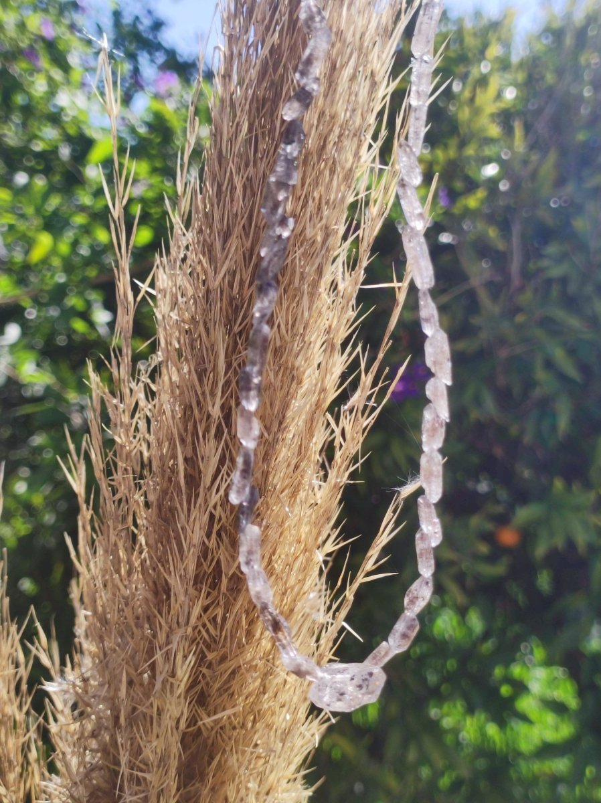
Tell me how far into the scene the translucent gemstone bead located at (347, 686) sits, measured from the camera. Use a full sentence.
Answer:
Seen from the camera, the translucent gemstone bead located at (347, 686) lies at a depth of 227 mm.
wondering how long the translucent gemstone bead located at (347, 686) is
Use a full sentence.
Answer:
The estimated length of the translucent gemstone bead located at (347, 686) is 19 mm.
